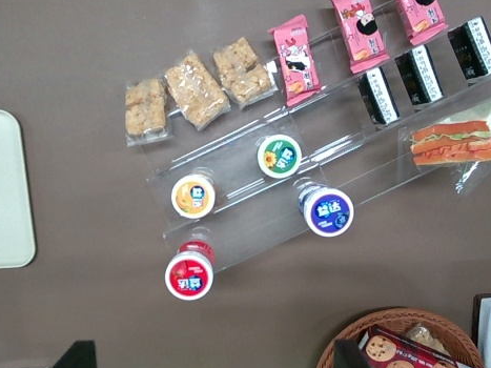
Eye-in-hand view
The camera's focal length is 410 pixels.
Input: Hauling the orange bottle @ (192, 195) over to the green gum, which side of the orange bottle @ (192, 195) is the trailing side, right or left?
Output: left
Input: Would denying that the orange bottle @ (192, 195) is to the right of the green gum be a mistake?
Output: no
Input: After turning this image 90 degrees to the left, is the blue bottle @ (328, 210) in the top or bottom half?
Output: top
